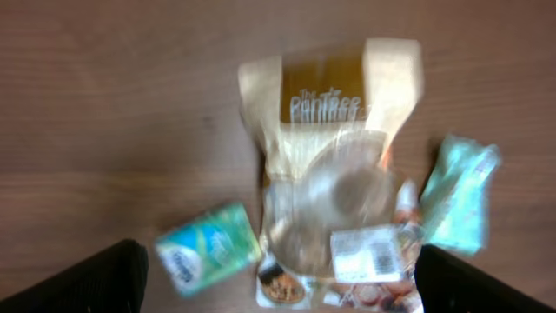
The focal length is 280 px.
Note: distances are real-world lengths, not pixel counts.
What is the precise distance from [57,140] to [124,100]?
6.1 cm

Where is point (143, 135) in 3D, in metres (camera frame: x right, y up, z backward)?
(-0.117, 0.019, -0.240)

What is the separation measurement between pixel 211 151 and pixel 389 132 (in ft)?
0.497

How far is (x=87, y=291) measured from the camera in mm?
70

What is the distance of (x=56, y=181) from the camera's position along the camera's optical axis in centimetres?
22.6

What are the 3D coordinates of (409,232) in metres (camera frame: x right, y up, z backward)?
(0.099, -0.057, -0.214)

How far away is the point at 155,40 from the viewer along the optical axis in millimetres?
243

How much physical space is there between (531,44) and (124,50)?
447mm

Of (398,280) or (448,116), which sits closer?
(398,280)

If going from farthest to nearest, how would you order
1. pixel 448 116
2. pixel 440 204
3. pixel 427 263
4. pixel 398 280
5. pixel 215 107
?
pixel 448 116
pixel 440 204
pixel 215 107
pixel 398 280
pixel 427 263

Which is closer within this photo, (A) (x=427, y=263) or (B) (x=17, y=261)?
(A) (x=427, y=263)

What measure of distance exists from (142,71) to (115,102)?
0.112ft

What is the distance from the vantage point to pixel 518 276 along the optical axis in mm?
330

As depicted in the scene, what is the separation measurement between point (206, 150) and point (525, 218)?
0.375 m

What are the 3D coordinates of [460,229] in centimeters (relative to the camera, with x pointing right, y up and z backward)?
(17.8, -7.0, -27.6)

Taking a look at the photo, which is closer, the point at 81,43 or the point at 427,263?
the point at 427,263

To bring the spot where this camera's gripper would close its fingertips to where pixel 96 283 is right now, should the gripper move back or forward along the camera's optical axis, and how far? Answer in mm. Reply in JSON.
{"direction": "back", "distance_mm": 22}

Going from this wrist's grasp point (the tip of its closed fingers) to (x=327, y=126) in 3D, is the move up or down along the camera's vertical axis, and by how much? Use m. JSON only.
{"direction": "up", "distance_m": 0.058}

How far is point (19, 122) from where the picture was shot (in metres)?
0.220

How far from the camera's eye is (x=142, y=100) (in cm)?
24.0

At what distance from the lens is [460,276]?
0.073 meters

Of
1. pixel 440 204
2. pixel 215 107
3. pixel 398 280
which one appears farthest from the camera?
pixel 440 204

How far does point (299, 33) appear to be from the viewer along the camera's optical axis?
0.272 m

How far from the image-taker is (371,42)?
11.36 inches

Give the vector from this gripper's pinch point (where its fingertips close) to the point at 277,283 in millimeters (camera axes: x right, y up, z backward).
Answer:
(-1, -75, -146)

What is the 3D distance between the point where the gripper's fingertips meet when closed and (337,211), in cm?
14.7

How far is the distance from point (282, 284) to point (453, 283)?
0.610ft
